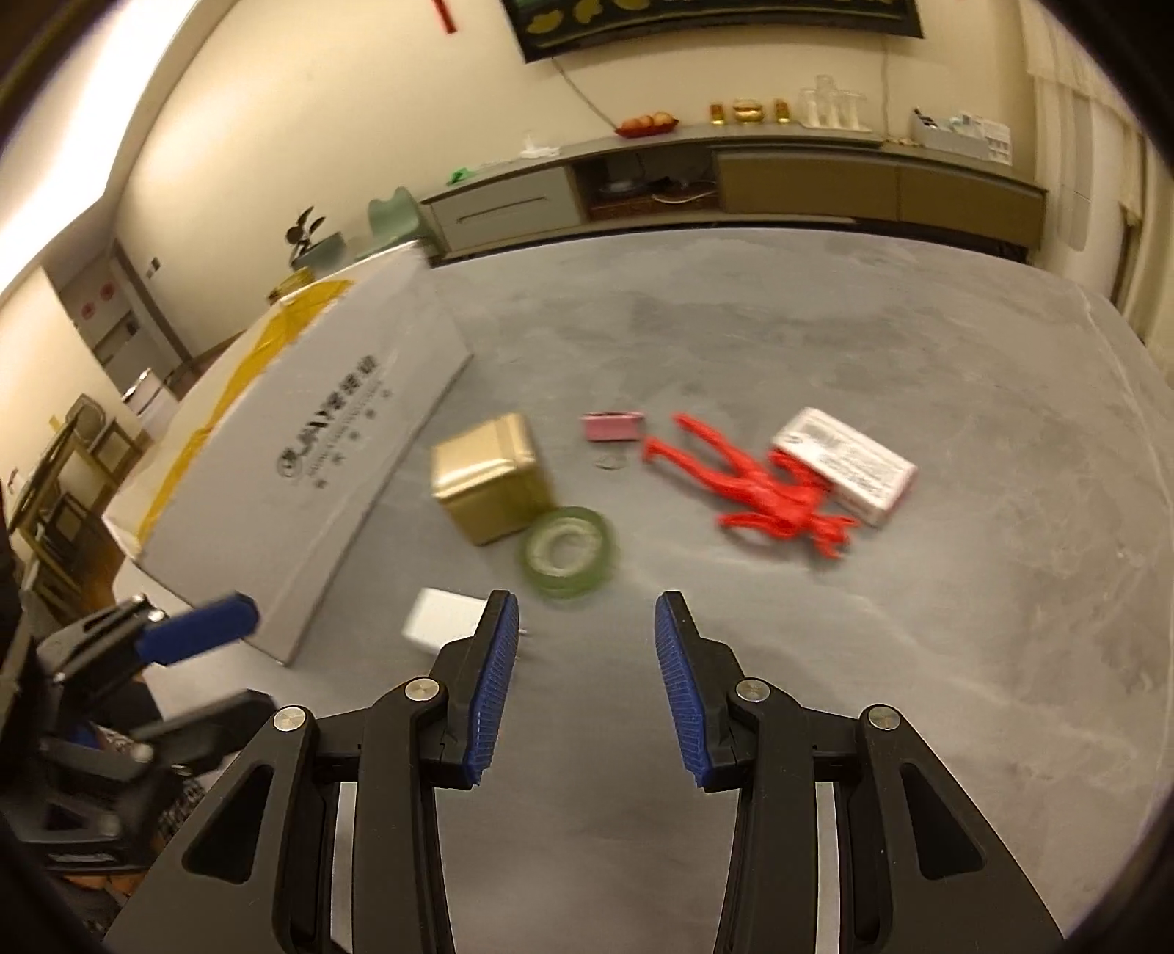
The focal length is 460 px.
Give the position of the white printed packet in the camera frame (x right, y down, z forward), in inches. (5.0, -0.4, 7.7)
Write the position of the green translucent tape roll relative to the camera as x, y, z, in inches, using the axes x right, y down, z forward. (-0.2, 1.3, 8.9)
